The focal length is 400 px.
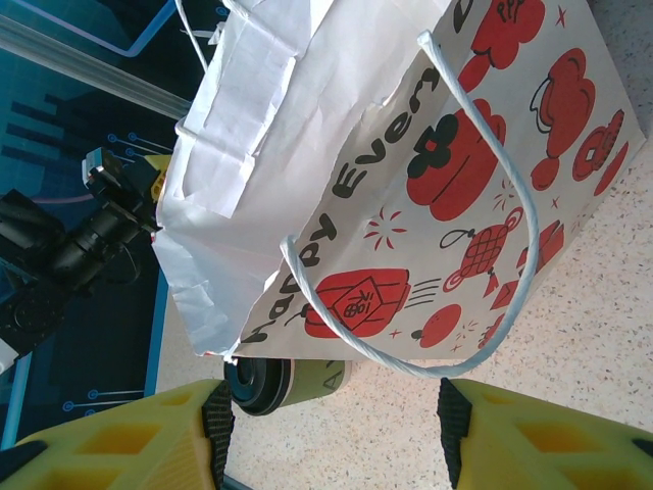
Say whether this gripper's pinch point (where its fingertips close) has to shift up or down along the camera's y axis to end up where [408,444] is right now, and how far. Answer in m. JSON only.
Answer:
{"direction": "down", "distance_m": 0.152}

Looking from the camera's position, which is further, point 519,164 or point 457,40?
point 519,164

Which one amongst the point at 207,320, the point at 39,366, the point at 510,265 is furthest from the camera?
the point at 39,366

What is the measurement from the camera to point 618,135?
259mm

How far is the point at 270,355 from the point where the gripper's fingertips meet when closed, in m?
0.100

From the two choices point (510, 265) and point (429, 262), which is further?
point (510, 265)

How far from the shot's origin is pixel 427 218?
0.639 feet

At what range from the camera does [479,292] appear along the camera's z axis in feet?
0.852

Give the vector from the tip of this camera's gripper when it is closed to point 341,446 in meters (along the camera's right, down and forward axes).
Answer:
(0.013, 0.181, 0.341)

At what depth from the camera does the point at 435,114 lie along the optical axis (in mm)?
167

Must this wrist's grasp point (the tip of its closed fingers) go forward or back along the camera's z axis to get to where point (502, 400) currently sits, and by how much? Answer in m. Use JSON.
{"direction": "back", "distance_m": 0.017}

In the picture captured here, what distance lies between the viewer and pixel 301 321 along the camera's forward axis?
7.49 inches

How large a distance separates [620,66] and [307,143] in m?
0.255

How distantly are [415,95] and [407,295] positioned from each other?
114mm

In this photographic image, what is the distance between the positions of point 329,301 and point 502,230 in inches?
4.51

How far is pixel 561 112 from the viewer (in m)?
0.208

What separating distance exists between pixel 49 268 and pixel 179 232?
29.4cm

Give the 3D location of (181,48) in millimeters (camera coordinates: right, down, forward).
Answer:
(-282, -385, 760)

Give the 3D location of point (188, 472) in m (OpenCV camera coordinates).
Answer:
(-0.024, 0.039, 0.069)

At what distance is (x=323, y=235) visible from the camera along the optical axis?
0.163 metres

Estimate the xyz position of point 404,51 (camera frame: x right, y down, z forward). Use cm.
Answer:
(5.3, -13.6, 27.3)

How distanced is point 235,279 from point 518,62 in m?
0.174

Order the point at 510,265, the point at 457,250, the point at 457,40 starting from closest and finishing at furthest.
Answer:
the point at 457,40 → the point at 457,250 → the point at 510,265

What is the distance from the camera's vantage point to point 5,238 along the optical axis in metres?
0.415

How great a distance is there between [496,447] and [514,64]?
16.7cm

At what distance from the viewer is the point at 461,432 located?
0.079 metres

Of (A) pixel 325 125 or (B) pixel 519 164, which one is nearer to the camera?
(B) pixel 519 164
